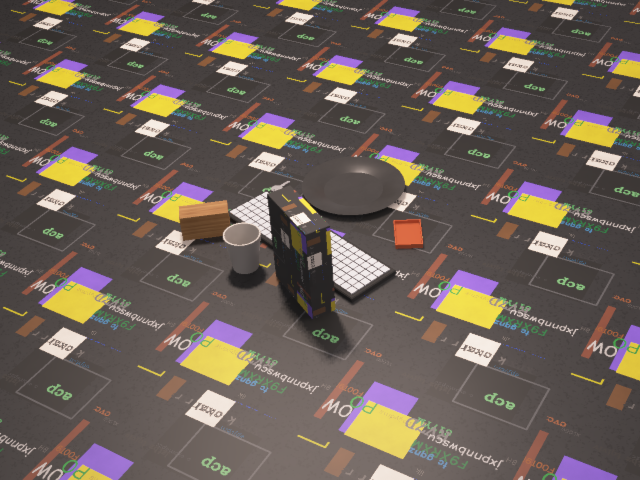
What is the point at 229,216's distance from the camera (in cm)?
226.3

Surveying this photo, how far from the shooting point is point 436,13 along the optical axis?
10.117 ft

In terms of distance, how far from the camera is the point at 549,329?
192.2 cm

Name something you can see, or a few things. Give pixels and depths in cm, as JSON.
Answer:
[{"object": "box", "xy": [302, 251], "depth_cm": 189.8}, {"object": "plate", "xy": [353, 185], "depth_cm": 234.8}]

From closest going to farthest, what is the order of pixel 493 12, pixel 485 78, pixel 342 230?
pixel 342 230 → pixel 485 78 → pixel 493 12

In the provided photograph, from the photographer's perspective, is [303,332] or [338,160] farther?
[338,160]

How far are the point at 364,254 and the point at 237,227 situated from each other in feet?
0.924

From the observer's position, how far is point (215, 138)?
8.414ft

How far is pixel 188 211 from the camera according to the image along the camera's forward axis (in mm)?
2200

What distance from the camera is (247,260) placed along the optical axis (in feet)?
6.839

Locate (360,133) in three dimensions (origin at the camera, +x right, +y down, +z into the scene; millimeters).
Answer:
(106, -278, 2542)

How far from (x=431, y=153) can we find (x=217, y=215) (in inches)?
23.37

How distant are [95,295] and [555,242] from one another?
3.294 ft

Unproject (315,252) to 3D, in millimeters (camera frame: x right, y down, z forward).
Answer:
(-9, 24, 1889)

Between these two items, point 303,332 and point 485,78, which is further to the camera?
point 485,78

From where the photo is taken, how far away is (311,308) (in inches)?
77.46

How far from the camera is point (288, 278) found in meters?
2.031

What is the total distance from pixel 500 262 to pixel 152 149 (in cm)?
97.9
